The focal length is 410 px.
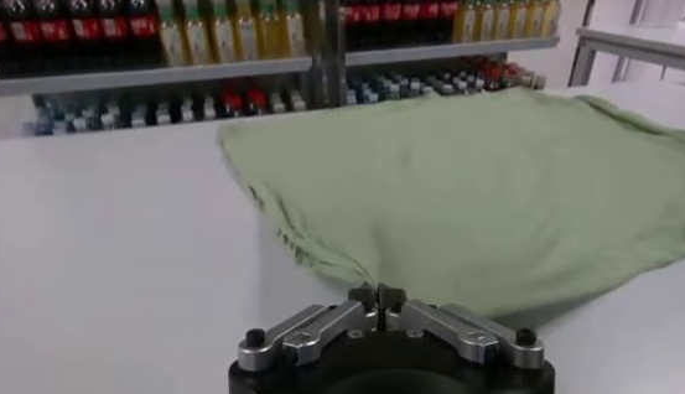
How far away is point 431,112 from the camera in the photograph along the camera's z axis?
0.643m

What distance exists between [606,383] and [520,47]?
1.503 meters

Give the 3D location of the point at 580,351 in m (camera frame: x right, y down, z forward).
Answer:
(0.155, 0.100, 0.260)

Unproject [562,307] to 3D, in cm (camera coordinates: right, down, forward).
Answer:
(16.1, 8.1, 29.4)

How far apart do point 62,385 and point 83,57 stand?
1.167m

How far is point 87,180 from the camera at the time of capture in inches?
18.48

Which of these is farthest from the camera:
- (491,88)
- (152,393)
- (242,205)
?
(491,88)

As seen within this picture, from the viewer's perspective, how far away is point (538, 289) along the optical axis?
30.1 centimetres

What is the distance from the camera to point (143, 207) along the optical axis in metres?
0.420

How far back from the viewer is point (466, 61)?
1.683m

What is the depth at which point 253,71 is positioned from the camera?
1.255 metres

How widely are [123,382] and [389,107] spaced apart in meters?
0.528

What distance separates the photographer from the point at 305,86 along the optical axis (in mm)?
1541

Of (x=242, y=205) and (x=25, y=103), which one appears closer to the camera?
(x=242, y=205)

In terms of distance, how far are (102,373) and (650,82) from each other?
3.272ft

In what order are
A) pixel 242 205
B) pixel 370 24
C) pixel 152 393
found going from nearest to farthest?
pixel 152 393 → pixel 242 205 → pixel 370 24

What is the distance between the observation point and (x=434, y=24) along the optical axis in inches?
54.64

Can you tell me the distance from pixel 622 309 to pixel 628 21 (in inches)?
105.81

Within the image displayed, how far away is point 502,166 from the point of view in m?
0.482

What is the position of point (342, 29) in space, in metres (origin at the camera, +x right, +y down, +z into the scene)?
(0.001, -0.495, 1.202)

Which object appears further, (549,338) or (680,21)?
(680,21)

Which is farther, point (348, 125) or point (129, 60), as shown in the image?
point (129, 60)

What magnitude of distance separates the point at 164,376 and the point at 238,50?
1158 millimetres
